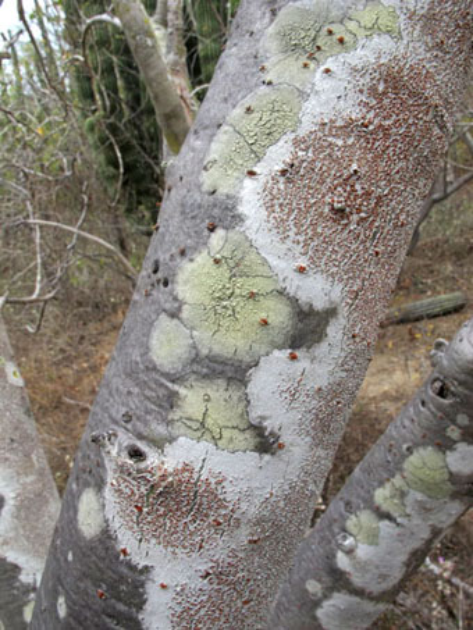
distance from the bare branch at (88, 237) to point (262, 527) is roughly 50.3 in
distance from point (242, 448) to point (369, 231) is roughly 7.7 in
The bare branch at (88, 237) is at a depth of 69.1 in.
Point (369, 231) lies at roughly 22.7 in from the camera.
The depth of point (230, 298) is 22.6 in.
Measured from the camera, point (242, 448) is 22.7 in away.
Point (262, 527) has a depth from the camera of 23.0 in.
